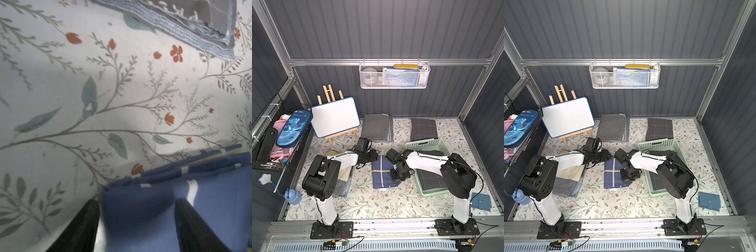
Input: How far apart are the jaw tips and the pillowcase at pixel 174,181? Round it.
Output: 4 cm
